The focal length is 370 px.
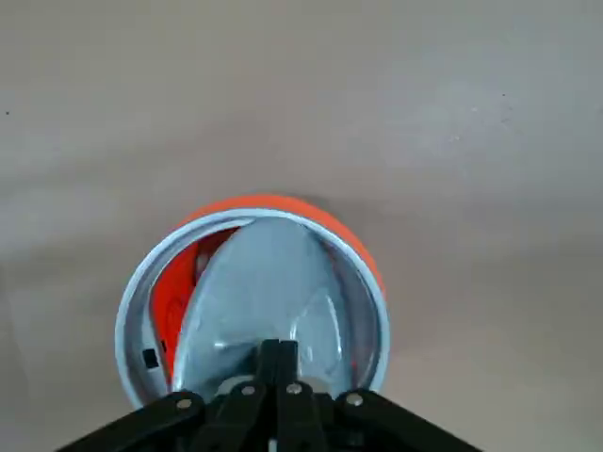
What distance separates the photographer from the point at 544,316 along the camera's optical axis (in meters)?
0.43

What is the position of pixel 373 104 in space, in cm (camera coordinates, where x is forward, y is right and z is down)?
(41.0, 8.0, -13.9)

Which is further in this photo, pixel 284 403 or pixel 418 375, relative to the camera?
pixel 418 375

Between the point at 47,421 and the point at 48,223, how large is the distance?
0.24m

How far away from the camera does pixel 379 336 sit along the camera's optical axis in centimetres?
22.0

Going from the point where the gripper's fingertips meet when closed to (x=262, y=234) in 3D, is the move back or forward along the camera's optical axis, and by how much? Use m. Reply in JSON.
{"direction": "forward", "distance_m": 0.039}

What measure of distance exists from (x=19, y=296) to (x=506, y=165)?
584 mm

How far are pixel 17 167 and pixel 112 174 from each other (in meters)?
0.11

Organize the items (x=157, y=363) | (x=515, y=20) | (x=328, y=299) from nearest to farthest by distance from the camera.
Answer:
(x=328, y=299), (x=157, y=363), (x=515, y=20)

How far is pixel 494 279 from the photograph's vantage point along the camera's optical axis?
0.42 metres

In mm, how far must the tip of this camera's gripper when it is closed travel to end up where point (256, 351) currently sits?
17

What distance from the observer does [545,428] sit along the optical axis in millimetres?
437

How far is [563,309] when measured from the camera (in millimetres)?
427

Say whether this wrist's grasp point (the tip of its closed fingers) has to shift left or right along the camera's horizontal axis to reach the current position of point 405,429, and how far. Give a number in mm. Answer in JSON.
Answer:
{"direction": "right", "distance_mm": 33}

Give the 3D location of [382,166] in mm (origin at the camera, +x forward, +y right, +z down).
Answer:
(415, 90, -70)

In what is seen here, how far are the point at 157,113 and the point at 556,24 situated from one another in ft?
1.50

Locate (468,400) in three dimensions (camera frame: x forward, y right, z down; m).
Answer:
(0.434, 0.199, 0.208)

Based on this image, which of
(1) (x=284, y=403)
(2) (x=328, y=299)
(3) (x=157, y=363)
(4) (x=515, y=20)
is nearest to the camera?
(1) (x=284, y=403)

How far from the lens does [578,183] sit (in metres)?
0.42

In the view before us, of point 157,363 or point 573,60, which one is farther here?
point 573,60

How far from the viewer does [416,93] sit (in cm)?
40.9

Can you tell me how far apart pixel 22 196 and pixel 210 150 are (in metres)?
0.22

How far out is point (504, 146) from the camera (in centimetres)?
41.3

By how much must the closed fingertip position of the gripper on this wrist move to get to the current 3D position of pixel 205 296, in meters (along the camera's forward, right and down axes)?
(0.011, -0.036, -0.023)

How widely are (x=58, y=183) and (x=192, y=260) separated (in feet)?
0.94

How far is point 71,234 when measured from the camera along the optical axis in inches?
16.47

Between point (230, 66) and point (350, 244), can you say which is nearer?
point (350, 244)
